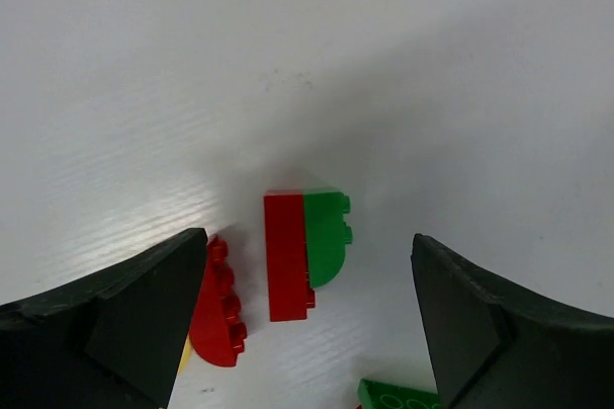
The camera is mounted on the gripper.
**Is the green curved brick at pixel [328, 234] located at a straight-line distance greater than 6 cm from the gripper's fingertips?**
no

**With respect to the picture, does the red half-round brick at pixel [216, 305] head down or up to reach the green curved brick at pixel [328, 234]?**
up

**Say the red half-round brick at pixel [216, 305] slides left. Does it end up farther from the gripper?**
yes

